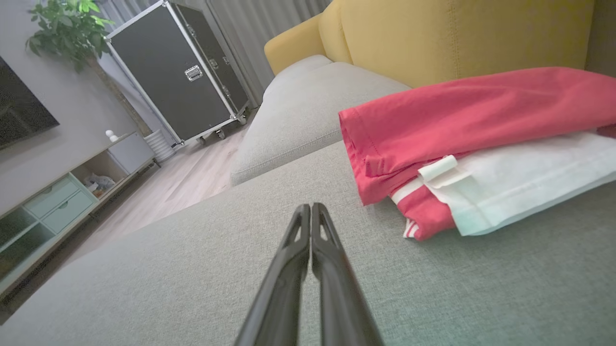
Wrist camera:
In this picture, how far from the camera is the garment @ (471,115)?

0.6 ft.

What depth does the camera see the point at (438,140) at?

0.6 ft.

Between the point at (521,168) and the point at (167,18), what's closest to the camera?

The point at (521,168).

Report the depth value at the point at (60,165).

6.8 ft.

